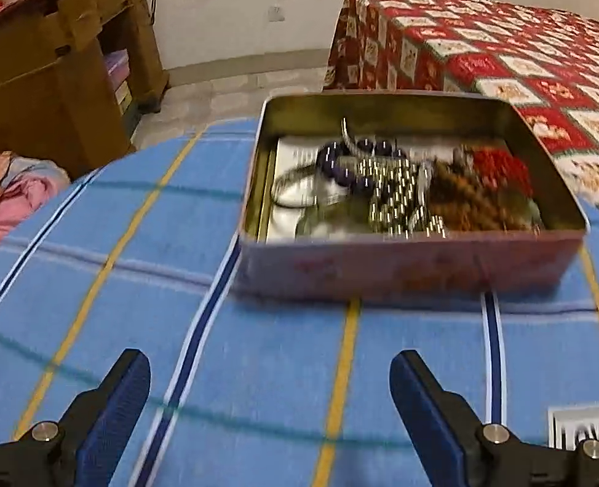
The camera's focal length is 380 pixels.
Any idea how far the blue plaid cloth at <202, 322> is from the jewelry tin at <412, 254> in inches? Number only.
4.5
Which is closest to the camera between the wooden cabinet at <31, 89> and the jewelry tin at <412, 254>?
jewelry tin
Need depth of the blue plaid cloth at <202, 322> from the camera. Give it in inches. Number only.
7.7
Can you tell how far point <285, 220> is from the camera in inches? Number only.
9.2
